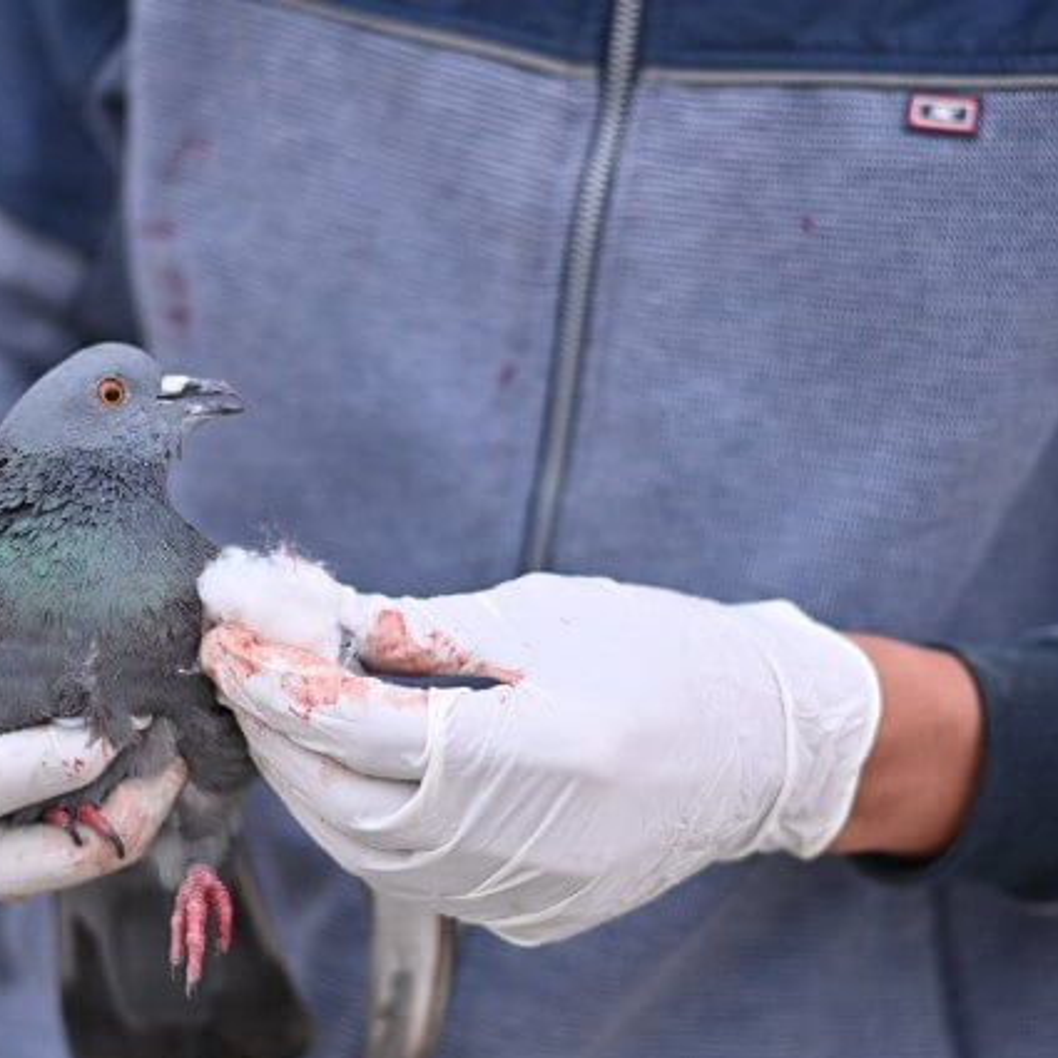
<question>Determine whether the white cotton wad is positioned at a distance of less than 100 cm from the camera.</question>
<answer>yes</answer>
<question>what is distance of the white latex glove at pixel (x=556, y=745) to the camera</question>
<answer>64.8 cm</answer>
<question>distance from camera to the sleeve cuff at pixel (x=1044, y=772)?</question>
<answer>69.2 cm</answer>
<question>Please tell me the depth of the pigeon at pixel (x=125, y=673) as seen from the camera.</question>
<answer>65.3 cm</answer>
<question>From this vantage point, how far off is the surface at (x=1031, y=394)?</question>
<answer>71.6 cm</answer>
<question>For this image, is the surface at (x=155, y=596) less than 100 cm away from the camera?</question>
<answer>yes</answer>
